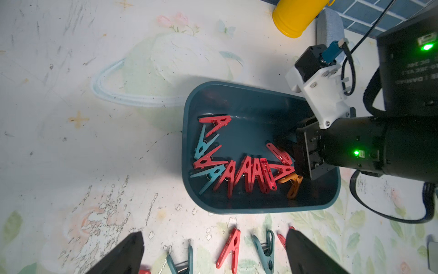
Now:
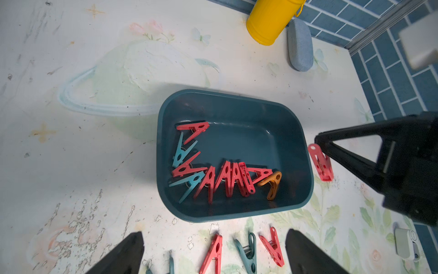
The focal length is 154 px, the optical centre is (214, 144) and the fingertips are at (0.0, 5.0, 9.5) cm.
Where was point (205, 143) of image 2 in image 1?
[227, 137]
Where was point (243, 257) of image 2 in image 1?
[261, 253]
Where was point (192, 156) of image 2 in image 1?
[213, 149]
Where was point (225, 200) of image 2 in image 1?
[245, 194]
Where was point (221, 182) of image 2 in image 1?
[241, 176]
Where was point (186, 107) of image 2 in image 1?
[209, 100]
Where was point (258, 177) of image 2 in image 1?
[279, 175]
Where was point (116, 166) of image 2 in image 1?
[141, 154]
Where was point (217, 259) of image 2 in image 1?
[234, 252]
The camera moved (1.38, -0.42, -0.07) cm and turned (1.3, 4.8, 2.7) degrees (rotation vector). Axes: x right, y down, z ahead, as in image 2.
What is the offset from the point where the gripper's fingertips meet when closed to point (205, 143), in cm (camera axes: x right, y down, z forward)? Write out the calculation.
Match in image 1: (227, 137)
Lens distortion: small
With the camera's turn undone = (227, 137) rotated by (-1.3, -4.8, -2.7) degrees = (214, 140)
Parallax in x = 214 - 205 = 9 px, too small to triangulate
Estimated depth ~ 27.0 cm
Right of the camera = (x - centre x) * depth / focal length = (205 - 214) * 27.0 / 154 = -1.6 cm
Down from the camera = (y - centre y) * depth / focal length = (143 - 144) * 27.0 / 154 = -0.2 cm
Offset = (right, down, depth) - fingertips = (-1.6, -0.2, 27.0) - (0.0, 5.0, 9.5) = (-1.6, -5.2, 17.5) cm
Between the fingers? no
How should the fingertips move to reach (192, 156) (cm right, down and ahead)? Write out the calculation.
Match in image 1: (213, 149)
Lens distortion: small
With the camera's turn undone = (213, 149) rotated by (-1.3, -4.8, -2.7) degrees = (200, 153)
Parallax in x = 200 - 192 = 8 px, too small to triangulate
Estimated depth ~ 25.0 cm
Right of the camera ~ -3.6 cm
Down from the camera ~ 1.7 cm
Offset = (right, down, depth) - fingertips = (-3.6, 1.7, 25.0) - (0.0, 5.0, 9.5) = (-3.6, -3.3, 15.5) cm
Between the fingers? no
